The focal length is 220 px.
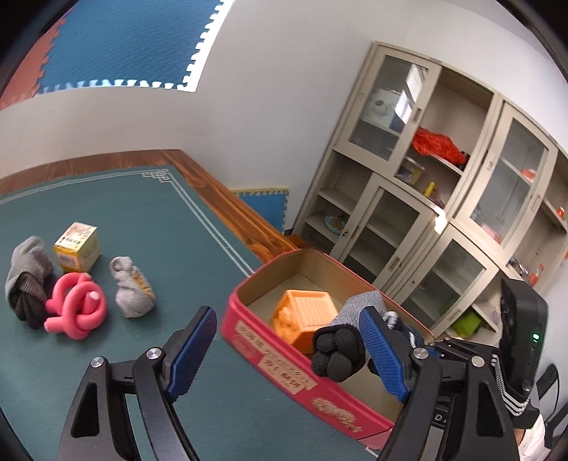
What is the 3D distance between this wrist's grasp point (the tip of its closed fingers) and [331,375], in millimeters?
68

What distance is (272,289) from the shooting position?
0.301 meters

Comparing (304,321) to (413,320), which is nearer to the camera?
(304,321)

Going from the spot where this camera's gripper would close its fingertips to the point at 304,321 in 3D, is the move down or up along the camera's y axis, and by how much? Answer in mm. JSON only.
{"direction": "down", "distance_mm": 35}

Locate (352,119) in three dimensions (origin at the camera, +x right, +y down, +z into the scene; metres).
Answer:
(0.412, -0.817, 1.152)

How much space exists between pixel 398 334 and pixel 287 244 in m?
0.343

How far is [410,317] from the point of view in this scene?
27.0cm

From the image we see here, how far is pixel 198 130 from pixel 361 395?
890 mm

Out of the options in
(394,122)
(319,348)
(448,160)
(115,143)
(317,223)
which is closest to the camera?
(319,348)

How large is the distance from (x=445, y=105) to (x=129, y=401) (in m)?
1.841

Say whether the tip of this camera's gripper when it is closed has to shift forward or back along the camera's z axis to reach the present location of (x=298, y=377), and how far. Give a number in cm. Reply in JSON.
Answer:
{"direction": "forward", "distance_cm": 4.3}

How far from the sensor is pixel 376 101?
1.091m

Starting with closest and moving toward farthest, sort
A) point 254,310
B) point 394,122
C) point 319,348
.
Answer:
point 319,348
point 254,310
point 394,122

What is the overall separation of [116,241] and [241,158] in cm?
78.2

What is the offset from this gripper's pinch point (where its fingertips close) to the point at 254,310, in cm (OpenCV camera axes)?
(-3.9, 4.0, 13.0)

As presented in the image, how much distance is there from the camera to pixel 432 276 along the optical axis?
1.322 metres

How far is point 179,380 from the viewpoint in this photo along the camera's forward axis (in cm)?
6.4

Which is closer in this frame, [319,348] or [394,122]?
[319,348]

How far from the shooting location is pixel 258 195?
1130mm

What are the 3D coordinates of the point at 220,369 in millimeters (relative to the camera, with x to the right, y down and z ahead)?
(-66, 119, 187)

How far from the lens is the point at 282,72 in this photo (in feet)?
2.380

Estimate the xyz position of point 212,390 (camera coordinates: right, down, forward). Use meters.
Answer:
(-0.070, 0.132, 0.165)

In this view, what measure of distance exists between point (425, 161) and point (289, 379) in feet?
4.943

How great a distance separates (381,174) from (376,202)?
0.176 meters

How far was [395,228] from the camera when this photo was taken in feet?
4.856

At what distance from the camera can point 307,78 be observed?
32.54 inches

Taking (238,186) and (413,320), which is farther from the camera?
(238,186)
